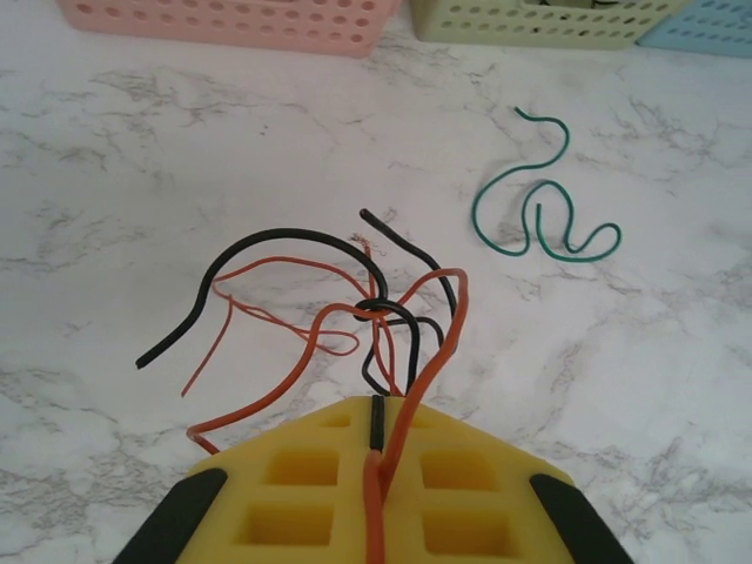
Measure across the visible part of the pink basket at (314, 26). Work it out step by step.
True size: about 18.9 cm
Opposite edges: (78, 28), (382, 28)
Size in pixels = 382 - 78 = 304 px
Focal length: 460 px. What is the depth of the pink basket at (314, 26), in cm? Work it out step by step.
Depth = focal length * true size / size in pixels = 460 * 18.9 / 304 = 28.6 cm
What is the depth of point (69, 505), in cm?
23.4
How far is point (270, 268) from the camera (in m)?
0.284
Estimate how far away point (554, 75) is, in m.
0.369
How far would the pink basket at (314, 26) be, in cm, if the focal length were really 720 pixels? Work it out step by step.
Depth = focal length * true size / size in pixels = 720 * 18.9 / 304 = 44.8 cm
